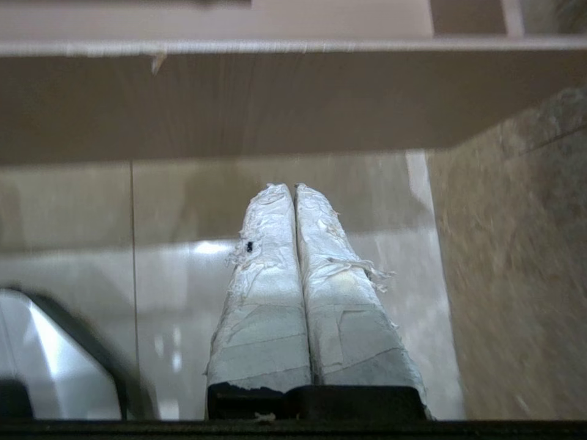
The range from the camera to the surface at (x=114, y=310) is 590mm.
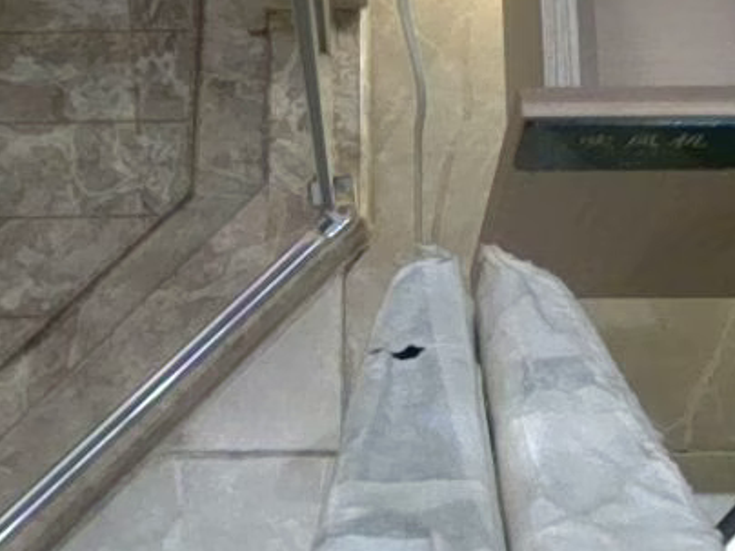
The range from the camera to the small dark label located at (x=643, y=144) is 460mm.
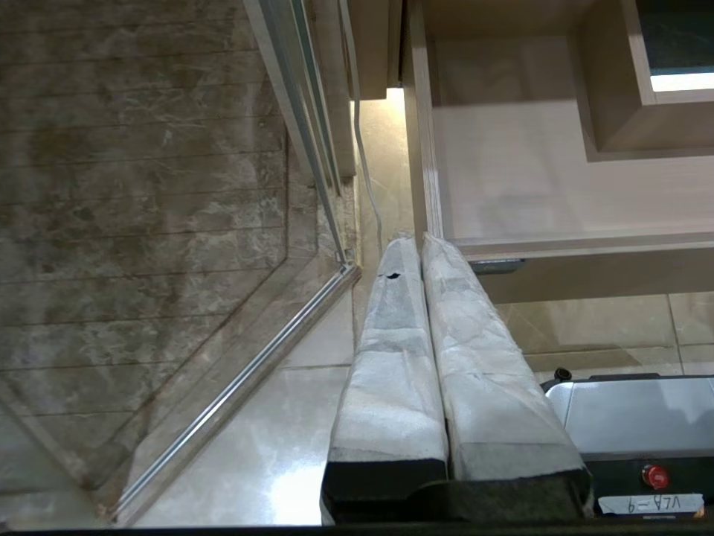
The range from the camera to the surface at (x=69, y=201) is 881mm.
